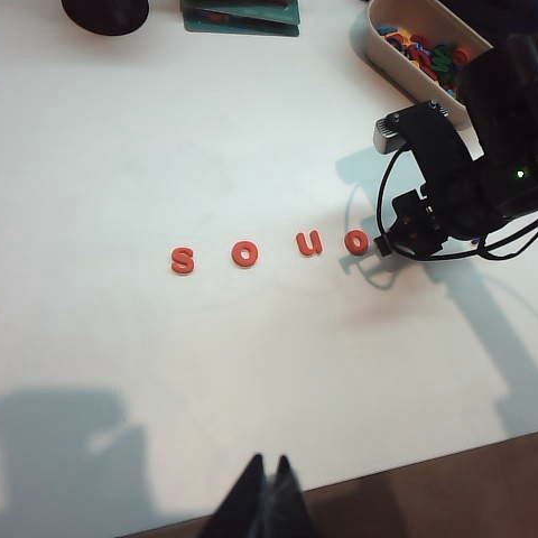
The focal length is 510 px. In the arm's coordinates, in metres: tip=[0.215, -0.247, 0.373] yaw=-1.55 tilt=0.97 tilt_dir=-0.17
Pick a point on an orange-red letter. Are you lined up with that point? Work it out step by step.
Orange-red letter: pixel (183, 263)
Spot straight below the gripper: (179, 496)
Gap right in the picture ≈ -0.024 m
Gap up in the picture ≈ 0.190 m
Picture right, in the arm's axes = (cos(yaw), sin(yaw)) = (cos(-1.55), sin(-1.55)) = (0.021, -1.000)
Picture up, in the arm's axes = (-sin(yaw), cos(yaw)) = (1.000, 0.021)
Move = gap right × picture right + gap up × picture up = -0.024 × (0.021, -1.000) + 0.190 × (1.000, 0.021) = (0.189, 0.028) m
Goal = tip + move = (0.215, -0.247) + (0.189, 0.028) = (0.404, -0.219) m
Distance to move = √(0.189² + 0.028²) = 0.191 m
Lined up (within 0.02 m)? 0.191 ≥ 0.02, so no
